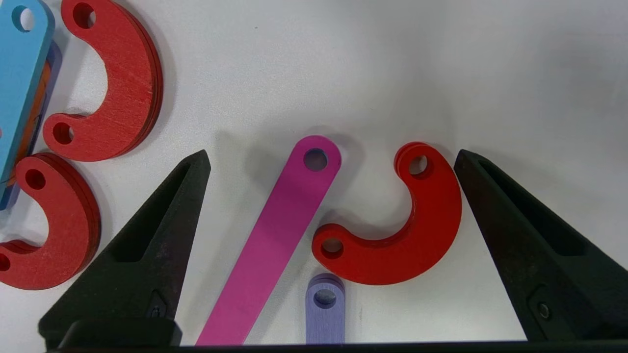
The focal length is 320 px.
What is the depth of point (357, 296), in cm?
14.9
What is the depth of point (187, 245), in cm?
10.0
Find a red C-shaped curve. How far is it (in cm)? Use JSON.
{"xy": [384, 261], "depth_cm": 13.7}
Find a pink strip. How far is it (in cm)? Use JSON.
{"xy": [301, 187], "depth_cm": 12.9}
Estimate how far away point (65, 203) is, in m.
0.145
